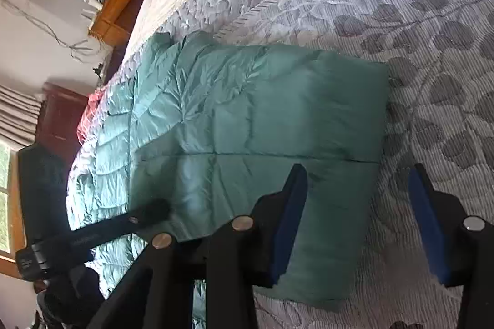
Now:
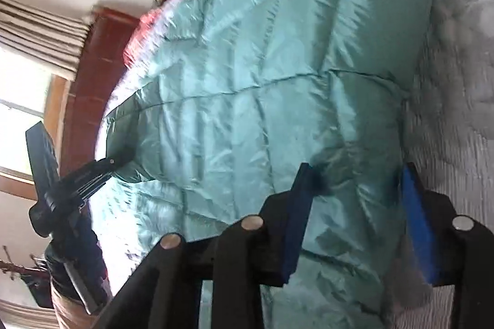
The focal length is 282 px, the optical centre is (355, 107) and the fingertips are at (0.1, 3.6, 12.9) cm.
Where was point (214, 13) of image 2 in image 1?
[138, 93]
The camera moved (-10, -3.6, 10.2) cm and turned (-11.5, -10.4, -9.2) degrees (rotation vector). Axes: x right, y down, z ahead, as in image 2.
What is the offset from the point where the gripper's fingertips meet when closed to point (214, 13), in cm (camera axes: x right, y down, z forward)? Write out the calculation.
Same point in image 1: (138, 93)
Lens distortion: too large to triangulate
Depth by eye ≈ 26.9 cm
Right of the camera ≈ -15.5 cm
Down from the camera ≈ -10.3 cm
Offset = (right, down, depth) - fingertips = (-15.5, -10.3, 26.9) - (0.1, 3.6, 12.9) = (-15.6, -13.9, 14.0) cm
Between the fingers? no
